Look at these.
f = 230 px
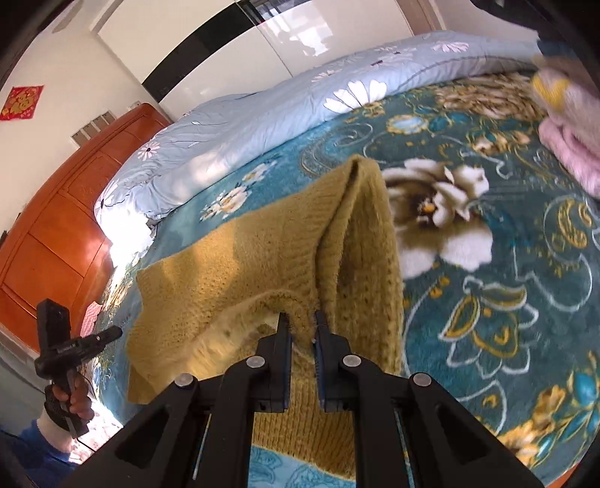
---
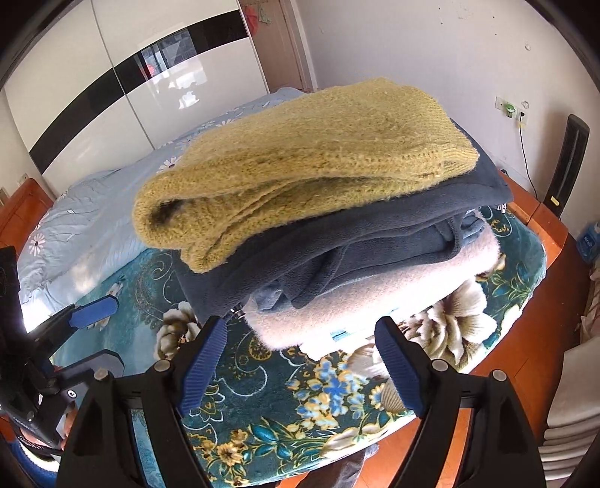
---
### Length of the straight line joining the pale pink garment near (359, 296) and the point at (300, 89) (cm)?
383.9

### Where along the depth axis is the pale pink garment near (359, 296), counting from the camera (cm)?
20.7

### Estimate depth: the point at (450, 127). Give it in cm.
14.6

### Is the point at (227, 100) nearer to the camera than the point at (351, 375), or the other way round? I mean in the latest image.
point at (351, 375)

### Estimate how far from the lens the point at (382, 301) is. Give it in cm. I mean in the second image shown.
20.8

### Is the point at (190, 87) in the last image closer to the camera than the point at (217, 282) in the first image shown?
No.

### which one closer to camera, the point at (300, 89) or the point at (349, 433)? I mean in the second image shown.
point at (349, 433)

